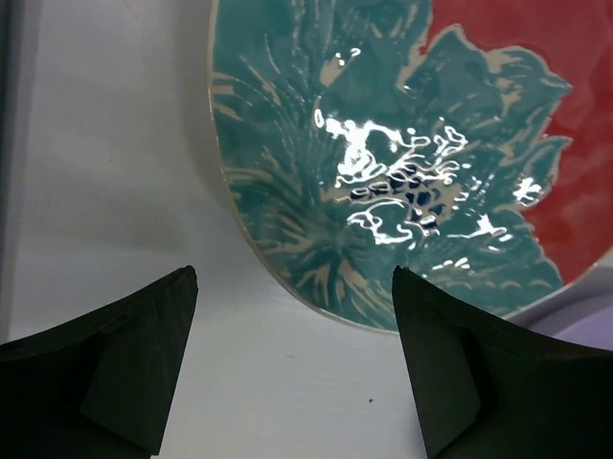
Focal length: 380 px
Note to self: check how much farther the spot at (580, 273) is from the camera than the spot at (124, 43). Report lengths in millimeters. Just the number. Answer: 64
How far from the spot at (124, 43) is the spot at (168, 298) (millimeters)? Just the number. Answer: 88
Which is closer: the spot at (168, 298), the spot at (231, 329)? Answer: spot at (168, 298)
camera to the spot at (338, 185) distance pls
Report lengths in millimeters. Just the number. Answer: 162
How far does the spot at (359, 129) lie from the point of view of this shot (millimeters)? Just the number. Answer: 156
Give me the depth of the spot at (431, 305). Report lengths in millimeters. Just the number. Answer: 102
